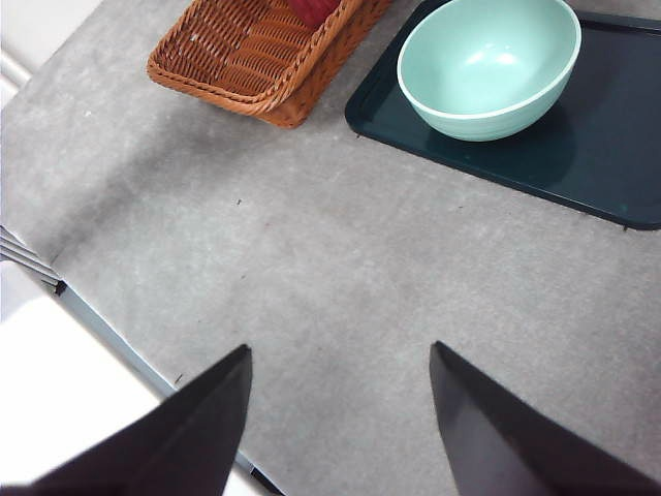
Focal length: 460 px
Query: how far the basket @ <259, 52> from the bowl @ <490, 66>
A) 12.5 cm B) 49.6 cm C) 98.6 cm D) 24.9 cm
Result: D) 24.9 cm
Query: If I'm looking through this camera, how far away is the tray @ <590, 155>?
A) 60.3 cm B) 31.7 cm
Result: B) 31.7 cm
Query: depth of the surface at <572, 207>
A) 48.7 cm B) 30.8 cm
Result: B) 30.8 cm
Query: Which of the bowl @ <490, 66> or the basket @ <259, 52> is the shorter distance from the camera?
A) the basket B) the bowl
Result: B) the bowl
Query: Nearer to camera: the surface at <392, 473>, or the surface at <36, 448>?
A) the surface at <392, 473> B) the surface at <36, 448>
Result: A) the surface at <392, 473>
Query: What's the z-distance of the surface at <357, 144> from the camera?
A) 40.3 cm B) 5.0 cm C) 10.0 cm D) 20.1 cm
Result: A) 40.3 cm
Query: Work out how far the surface at <372, 340> is from the camera's viewpoint.
A) 31.7 cm B) 45.3 cm
Result: A) 31.7 cm
